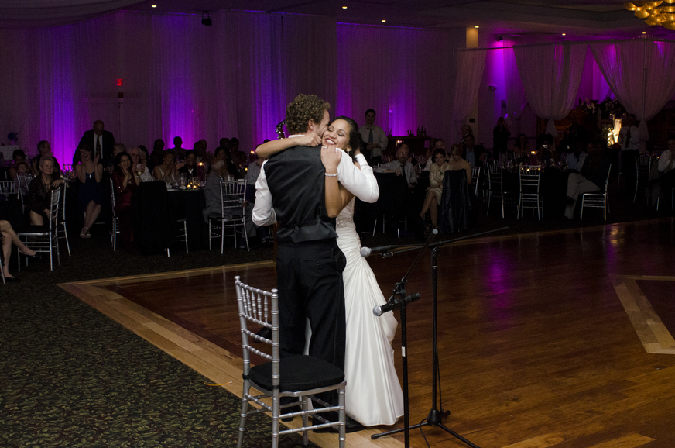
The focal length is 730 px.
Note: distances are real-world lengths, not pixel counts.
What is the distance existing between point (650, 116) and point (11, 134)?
40.0ft

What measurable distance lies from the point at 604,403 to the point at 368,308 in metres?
1.34

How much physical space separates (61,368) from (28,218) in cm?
409

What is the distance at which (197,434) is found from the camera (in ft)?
10.7

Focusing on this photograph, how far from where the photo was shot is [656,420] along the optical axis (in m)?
3.36

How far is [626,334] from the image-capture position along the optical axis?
4842 mm

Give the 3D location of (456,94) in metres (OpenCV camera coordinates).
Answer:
(2.71, -2.96, 16.69)

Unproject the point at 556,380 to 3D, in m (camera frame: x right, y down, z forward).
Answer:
(1.18, 0.84, 3.92)

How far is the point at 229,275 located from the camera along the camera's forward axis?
6.97 m

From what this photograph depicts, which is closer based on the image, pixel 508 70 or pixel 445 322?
pixel 445 322

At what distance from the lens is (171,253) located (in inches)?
324

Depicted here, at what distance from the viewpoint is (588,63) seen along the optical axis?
20.3 m

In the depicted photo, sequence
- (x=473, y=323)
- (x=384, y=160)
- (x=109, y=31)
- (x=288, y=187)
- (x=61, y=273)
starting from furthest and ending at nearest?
(x=109, y=31) > (x=384, y=160) > (x=61, y=273) > (x=473, y=323) > (x=288, y=187)

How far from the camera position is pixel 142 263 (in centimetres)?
760

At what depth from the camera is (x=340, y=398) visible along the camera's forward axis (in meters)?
2.76

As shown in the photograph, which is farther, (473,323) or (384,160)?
(384,160)

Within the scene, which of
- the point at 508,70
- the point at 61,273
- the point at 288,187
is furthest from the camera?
the point at 508,70

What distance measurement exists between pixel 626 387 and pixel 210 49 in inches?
456

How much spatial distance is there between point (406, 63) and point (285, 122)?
1407cm

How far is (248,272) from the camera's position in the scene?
23.2ft

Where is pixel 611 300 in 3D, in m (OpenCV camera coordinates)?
(2.17, 0.60, 5.80)

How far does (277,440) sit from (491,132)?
16.2m
